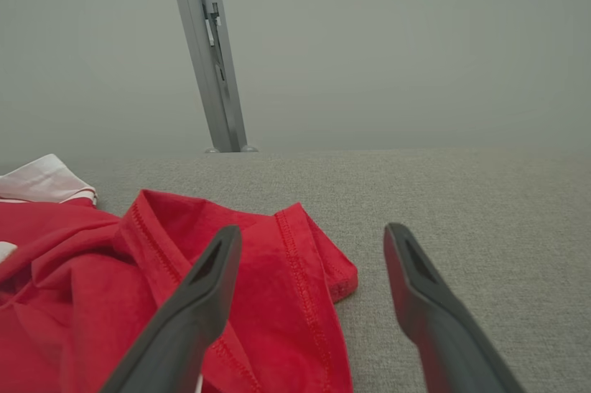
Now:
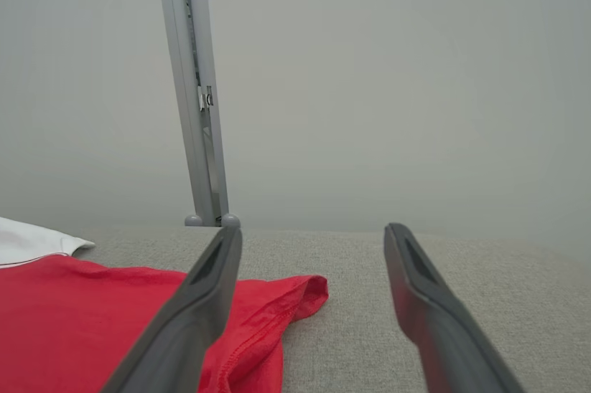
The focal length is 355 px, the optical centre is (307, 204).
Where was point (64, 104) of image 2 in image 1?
[68, 42]
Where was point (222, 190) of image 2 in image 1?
[240, 126]
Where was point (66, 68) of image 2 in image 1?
[64, 1]
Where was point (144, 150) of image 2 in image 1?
[155, 85]
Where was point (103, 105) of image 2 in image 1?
[108, 39]
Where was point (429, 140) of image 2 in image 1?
[457, 51]
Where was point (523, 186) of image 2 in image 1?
[559, 97]
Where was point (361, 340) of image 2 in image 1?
hidden
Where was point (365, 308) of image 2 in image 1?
[401, 214]
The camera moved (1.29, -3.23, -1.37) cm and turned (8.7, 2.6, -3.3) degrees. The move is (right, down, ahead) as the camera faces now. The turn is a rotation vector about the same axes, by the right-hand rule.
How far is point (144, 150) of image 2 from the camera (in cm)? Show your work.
In image 1: (155, 85)
Lens distortion: small
With the camera's turn undone = (155, 85) rotated by (-8.7, -2.6, 3.3) degrees = (148, 132)
Shift in y = 132 − 150 = -18 px
Pixels from centre = 132 − 204 = -72 px
Depth = (focal length × move down − pixels from centre × move ahead) ÷ shift = (355 × (-3.23) − (-72) × (-1.37)) ÷ (-18) = (-1146.65 − 98.64) ÷ (-18) = -1245.29 ÷ (-18) = 69.2 cm
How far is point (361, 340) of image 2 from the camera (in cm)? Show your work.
In image 1: hidden, so can't triangulate
Depth by eye ≈ 26.7 cm
